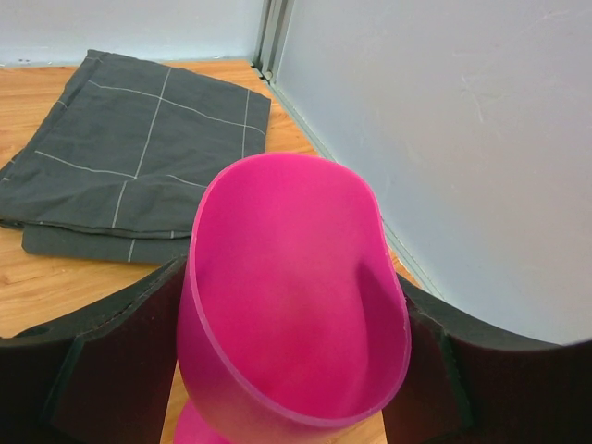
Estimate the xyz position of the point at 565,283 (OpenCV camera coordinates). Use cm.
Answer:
(21.3, 5.0, 27.8)

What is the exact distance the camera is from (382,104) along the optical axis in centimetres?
39.4

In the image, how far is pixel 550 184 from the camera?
0.889 feet

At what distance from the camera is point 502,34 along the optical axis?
0.902 feet

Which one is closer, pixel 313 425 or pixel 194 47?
pixel 313 425

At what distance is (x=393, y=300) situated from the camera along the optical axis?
107 millimetres

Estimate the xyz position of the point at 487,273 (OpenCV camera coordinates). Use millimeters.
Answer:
(181, 50, 333)

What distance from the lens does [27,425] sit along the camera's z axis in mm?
61

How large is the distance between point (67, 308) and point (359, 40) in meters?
0.381

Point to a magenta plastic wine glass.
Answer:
[278, 232]

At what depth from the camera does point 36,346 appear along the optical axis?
0.200ft

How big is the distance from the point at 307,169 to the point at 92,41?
42.9cm

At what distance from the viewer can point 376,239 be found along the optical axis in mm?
121

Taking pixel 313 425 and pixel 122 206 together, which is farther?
pixel 122 206

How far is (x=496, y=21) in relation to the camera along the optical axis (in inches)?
10.89

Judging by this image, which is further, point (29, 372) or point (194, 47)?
point (194, 47)

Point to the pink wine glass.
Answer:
(291, 306)

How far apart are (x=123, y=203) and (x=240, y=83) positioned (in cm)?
26.4

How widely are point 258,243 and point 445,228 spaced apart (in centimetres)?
27.4
